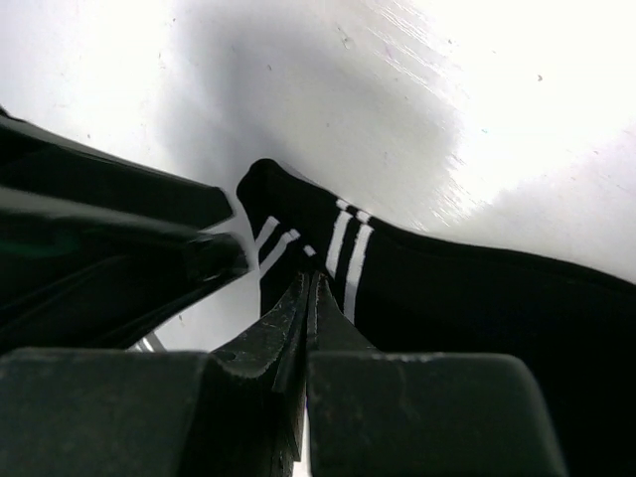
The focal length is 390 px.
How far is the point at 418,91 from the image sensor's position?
4.42 inches

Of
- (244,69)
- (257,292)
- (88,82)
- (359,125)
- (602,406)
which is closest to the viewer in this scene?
(602,406)

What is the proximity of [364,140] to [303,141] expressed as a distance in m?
0.03

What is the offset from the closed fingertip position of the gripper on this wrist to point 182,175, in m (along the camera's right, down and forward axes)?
(-0.070, -0.050, 0.054)

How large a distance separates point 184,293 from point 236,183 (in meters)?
0.07

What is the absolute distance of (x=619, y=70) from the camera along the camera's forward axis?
0.272ft

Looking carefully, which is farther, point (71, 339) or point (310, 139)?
point (310, 139)

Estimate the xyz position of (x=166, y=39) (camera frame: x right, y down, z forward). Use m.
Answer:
(-0.075, -0.093, 0.182)

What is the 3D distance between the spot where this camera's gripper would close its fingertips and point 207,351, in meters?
0.12

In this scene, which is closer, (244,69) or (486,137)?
(486,137)

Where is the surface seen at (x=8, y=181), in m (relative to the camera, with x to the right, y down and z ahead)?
(-0.102, -0.018, 0.124)

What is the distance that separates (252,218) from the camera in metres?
0.17

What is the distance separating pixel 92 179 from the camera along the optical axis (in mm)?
134

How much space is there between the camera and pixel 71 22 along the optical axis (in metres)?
0.24

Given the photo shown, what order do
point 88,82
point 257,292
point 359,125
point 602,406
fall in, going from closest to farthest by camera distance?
point 602,406
point 359,125
point 257,292
point 88,82

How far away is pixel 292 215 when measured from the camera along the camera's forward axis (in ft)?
0.50

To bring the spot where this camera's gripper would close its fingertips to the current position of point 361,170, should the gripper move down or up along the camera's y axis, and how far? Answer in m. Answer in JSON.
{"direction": "up", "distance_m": 0.041}

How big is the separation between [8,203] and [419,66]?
110 millimetres

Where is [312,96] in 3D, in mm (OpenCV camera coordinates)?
(-5, -49, 137)

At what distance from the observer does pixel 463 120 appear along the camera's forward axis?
0.349 ft

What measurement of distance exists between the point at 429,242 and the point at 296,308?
0.152ft

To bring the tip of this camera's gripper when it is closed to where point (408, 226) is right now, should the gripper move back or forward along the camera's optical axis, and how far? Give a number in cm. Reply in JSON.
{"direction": "back", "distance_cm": 2.3}

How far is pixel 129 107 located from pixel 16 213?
6.02 inches

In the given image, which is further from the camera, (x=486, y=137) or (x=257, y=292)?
(x=257, y=292)

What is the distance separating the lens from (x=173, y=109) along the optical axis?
0.19 metres

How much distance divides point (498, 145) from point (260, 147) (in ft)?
0.31

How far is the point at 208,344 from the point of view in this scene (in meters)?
0.23
